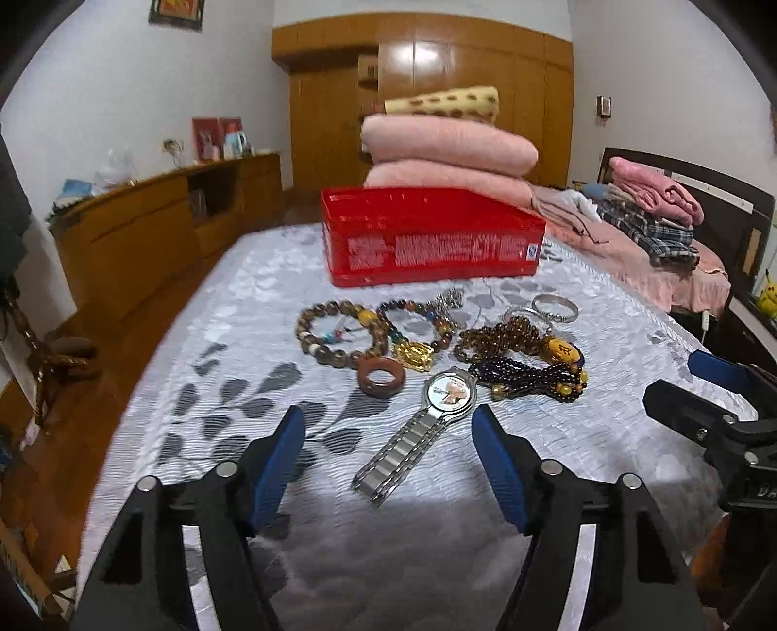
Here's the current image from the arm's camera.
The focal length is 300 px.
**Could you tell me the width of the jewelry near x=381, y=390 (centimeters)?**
About 3 cm.

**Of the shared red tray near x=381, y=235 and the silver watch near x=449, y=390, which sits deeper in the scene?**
The shared red tray.

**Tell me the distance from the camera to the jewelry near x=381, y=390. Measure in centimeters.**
About 17 cm.

